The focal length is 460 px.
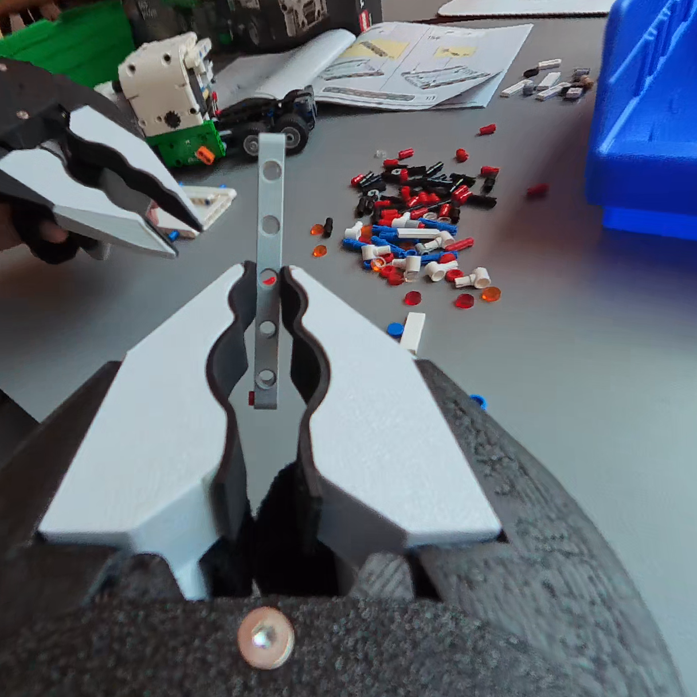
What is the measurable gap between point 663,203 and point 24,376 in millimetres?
341

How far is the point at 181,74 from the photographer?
1.082 ft

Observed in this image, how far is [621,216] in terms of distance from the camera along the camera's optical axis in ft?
0.809

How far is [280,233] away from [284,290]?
0.074 feet

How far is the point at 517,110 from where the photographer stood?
0.361 meters

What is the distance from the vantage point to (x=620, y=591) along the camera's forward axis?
2.60 inches

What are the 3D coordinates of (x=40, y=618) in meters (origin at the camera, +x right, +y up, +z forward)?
(-0.037, -0.032, 0.051)

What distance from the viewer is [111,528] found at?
61mm

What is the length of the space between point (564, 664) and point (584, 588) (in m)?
0.010

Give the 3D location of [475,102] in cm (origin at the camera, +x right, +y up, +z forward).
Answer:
(9.6, 20.0, 38.0)

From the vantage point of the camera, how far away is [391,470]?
0.076 metres

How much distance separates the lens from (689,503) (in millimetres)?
169

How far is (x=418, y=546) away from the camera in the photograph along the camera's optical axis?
0.067 m

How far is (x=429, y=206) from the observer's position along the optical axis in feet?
0.963

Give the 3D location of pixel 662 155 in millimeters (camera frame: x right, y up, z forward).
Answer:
(122, 80, 205)
